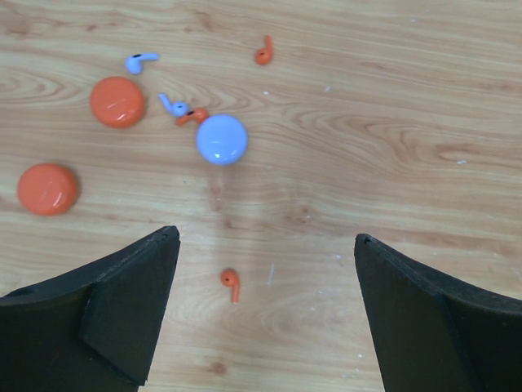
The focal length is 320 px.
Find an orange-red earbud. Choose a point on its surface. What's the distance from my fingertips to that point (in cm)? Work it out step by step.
Where the fingertips would meet: at (264, 238), depth ≈ 14.9 cm
Orange-red earbud: at (229, 275), depth ≈ 30.9 cm
Ahead = object depth - fingertip depth = 30.9 - 14.9 = 16.0 cm
Right of the fingertips ≈ -3.5 cm
Down from the fingertips ≈ 5.6 cm
Distance = √(ahead² + right² + down²) = √(16.0² + (-3.5)² + 5.6²) = 17.3 cm
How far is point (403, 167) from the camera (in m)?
0.335
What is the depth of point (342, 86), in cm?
33.5
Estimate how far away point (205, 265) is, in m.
0.314
